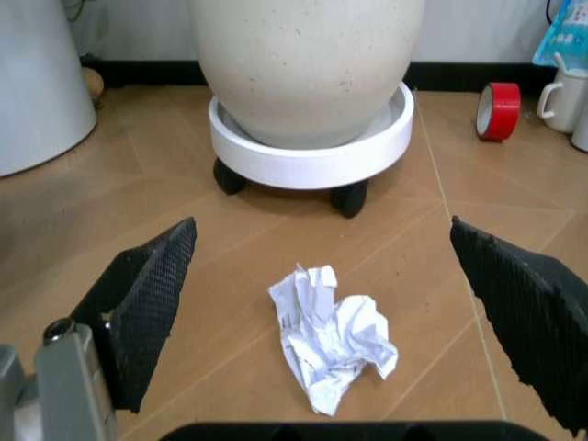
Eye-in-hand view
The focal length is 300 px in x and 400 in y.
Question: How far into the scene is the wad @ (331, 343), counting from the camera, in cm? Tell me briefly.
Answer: The wad @ (331, 343) is at a depth of 33.0 cm.

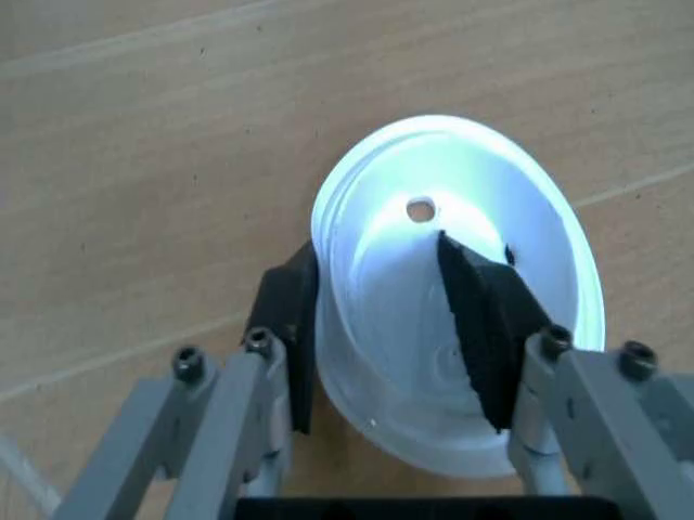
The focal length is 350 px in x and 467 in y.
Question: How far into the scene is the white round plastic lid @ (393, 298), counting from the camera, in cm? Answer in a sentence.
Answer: The white round plastic lid @ (393, 298) is at a depth of 15.0 cm.

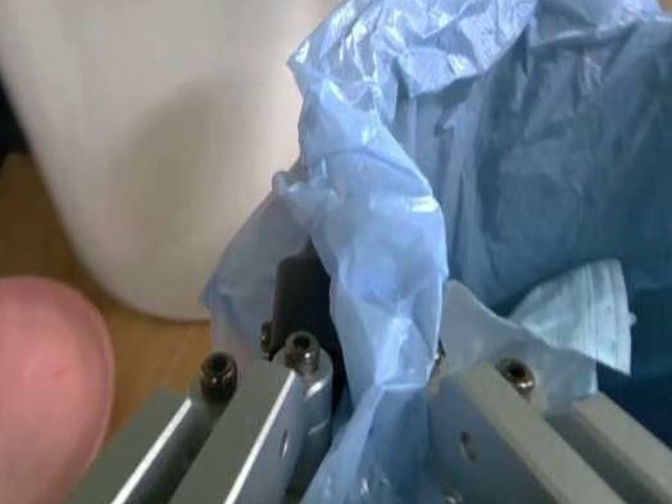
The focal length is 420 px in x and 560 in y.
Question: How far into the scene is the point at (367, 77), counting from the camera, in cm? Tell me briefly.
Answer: The point at (367, 77) is at a depth of 11.1 cm.

